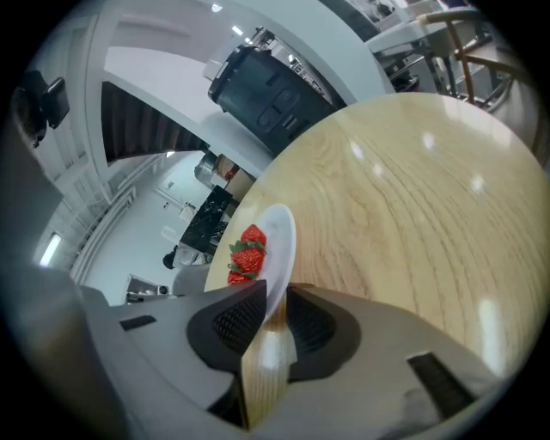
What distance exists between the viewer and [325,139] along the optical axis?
0.21 meters

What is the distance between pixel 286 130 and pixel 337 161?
2.783 feet

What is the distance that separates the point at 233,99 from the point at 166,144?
202.6 cm

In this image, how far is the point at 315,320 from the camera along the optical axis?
0.07 m

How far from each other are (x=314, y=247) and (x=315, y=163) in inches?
5.43

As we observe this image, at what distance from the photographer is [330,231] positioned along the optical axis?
0.361ft

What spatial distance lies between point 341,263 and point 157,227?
3.45 meters

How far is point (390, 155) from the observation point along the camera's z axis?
0.305ft

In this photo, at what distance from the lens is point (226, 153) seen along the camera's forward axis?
0.88 metres

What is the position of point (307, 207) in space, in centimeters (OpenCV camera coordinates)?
(3.8, -1.1, 15.3)

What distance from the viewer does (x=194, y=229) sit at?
633 mm

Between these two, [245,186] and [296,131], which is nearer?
[296,131]

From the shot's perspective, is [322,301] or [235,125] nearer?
[322,301]

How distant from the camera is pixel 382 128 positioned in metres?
0.11

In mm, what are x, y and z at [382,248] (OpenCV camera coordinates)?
(70, 21, 70)

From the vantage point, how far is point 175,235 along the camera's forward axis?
1.07 meters

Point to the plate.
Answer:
(278, 241)

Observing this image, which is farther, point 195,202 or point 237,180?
point 195,202
